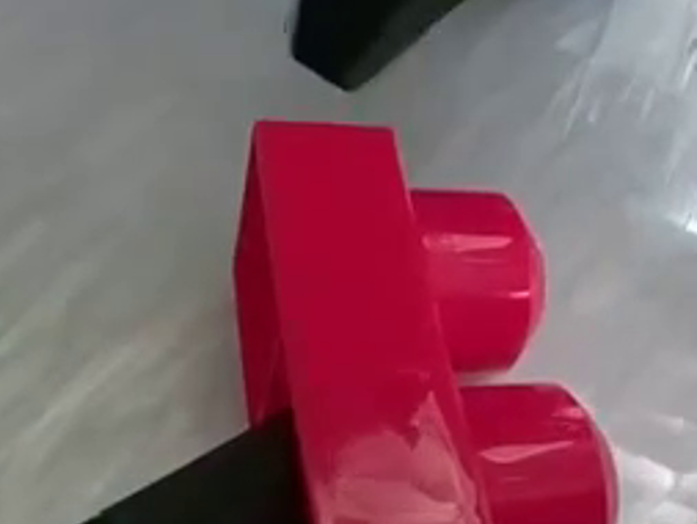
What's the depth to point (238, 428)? 5.1 in
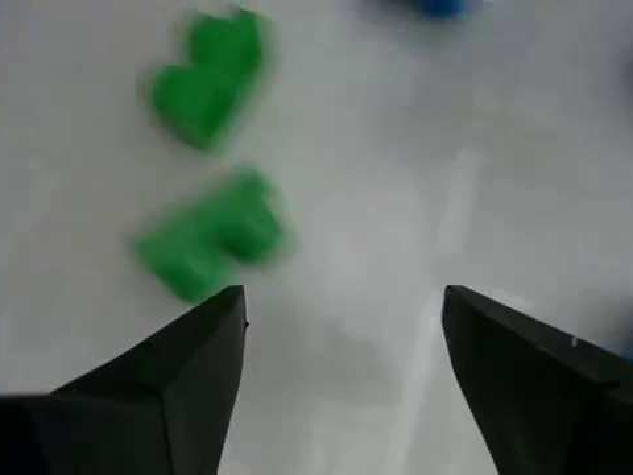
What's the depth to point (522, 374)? 2.9 in
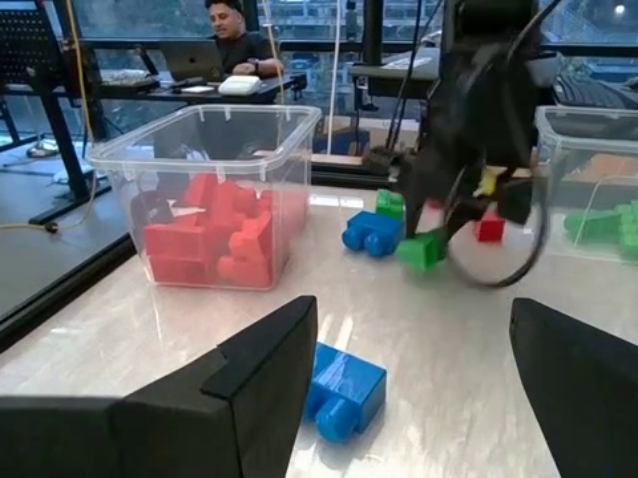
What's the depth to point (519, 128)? 12.8 in
